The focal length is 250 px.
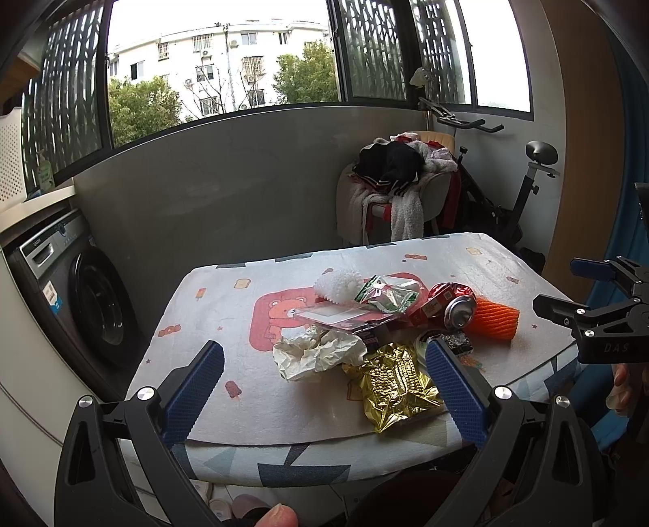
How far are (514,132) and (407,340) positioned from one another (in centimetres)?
159.6

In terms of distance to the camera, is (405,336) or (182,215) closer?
(405,336)

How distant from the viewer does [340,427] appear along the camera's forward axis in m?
0.286

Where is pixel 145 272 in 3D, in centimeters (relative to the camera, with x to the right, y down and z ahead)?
(-90.2, 1.6, 103.6)

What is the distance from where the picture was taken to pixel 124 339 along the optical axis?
738mm

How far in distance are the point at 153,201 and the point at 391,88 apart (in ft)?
6.102

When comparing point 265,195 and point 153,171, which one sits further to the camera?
point 265,195

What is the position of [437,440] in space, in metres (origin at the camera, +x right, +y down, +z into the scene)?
(0.151, 0.225, 0.245)

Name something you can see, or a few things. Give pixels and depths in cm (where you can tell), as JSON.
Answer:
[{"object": "white foam net", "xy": [336, 285]}, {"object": "orange foam net", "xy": [494, 320]}, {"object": "exercise bike", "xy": [526, 183], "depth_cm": 95.5}, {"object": "washing machine", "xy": [77, 283]}, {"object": "crushed red can", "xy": [456, 305], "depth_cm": 35.9}, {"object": "gold foil wrapper", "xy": [395, 384], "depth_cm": 30.7}]

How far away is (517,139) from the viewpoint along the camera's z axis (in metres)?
1.048

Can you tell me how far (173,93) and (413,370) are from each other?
1.526m

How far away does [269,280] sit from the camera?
2.039 ft

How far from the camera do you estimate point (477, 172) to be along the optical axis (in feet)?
4.657

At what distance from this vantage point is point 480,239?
0.685m

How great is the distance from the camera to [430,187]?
1067mm

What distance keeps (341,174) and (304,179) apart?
8.82 inches

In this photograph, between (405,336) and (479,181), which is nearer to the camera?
(405,336)

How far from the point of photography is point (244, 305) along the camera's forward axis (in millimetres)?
540
